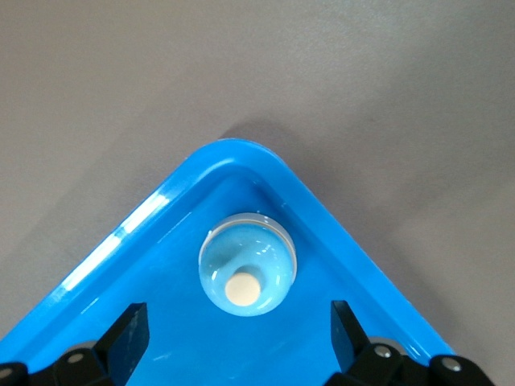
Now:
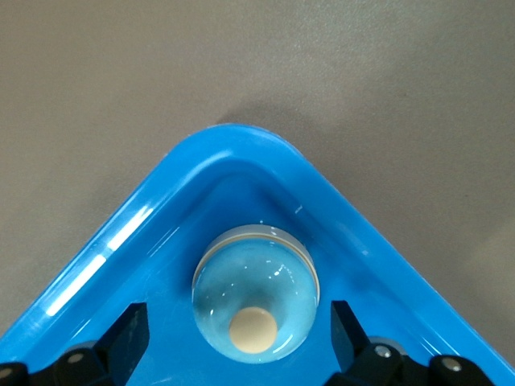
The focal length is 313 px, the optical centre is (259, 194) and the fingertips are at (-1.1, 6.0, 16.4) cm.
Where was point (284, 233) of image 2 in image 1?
[273, 221]
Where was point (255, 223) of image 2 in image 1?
[251, 211]
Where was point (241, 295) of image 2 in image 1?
[236, 264]
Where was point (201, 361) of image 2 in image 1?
[202, 316]
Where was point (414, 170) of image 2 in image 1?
[376, 178]
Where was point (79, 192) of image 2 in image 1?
[116, 180]
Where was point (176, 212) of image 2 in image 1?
[190, 201]
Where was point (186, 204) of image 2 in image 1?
[198, 195]
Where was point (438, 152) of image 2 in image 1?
[396, 165]
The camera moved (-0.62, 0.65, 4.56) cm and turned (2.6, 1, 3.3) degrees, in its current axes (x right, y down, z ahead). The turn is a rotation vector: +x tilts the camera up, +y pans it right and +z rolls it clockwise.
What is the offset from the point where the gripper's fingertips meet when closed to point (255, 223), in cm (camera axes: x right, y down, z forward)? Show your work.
Same point in image 1: (251, 211)
Lens distortion: small
Without the rotation = (251, 211) rotated by (-2.6, -1, -3.3) degrees = (247, 226)
Shift in x = 247 - 255 = -8 px, too small to triangulate
Depth by eye ≈ 16.1 cm
Right of the camera = (x - centre x) · depth / focal length = (255 - 259) · 16.1 / 313 = -0.2 cm
Down from the camera = (y - centre y) · depth / focal length = (223 - 194) · 16.1 / 313 = 1.5 cm
From the fingertips = (right, down, depth) - fingertips = (-0.2, 1.5, 16.1) - (-1.1, 6.0, 16.4) = (0.9, -4.5, -0.3) cm
If I closed now, would that point be between the fingertips? no
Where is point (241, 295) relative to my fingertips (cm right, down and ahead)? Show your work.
Same point in image 1: (236, 264)
Lens distortion: small
Without the rotation = (236, 264) rotated by (-2.6, -1, -3.3) degrees = (235, 281)
Shift in y = 281 - 295 = -14 px
Pixels from centre = 281 - 194 = 87 px
Depth = (focal length · move down - pixels from centre · move ahead) / shift = (313 · 0.65 - 87 · 4.56) / (-14) = (203.45 - 396.72) / (-14) = -193.27 / (-14) = 13.8 cm
Right of the camera = (x - centre x) · depth / focal length = (241 - 259) · 13.8 / 313 = -0.8 cm
Down from the camera = (y - centre y) · depth / focal length = (295 - 194) · 13.8 / 313 = 4.5 cm
From the fingertips = (right, down, depth) - fingertips = (-0.8, 4.5, 13.8) - (-1.1, 6.0, 16.4) = (0.3, -1.5, -2.6) cm
If I closed now, would that point be between the fingertips? maybe
